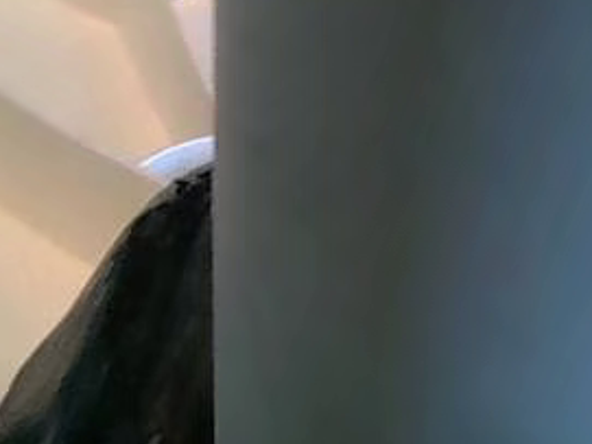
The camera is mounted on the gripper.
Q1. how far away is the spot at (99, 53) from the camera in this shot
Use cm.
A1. 18.2 centimeters, roughly.

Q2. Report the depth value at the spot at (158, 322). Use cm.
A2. Maybe 6.7 centimeters.

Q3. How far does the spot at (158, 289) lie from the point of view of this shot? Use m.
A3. It's 0.069 meters away.

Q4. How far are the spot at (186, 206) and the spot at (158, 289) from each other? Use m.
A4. 0.008 meters or so.

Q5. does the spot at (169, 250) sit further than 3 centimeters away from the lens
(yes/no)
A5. yes

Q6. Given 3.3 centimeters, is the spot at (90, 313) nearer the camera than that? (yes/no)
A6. no

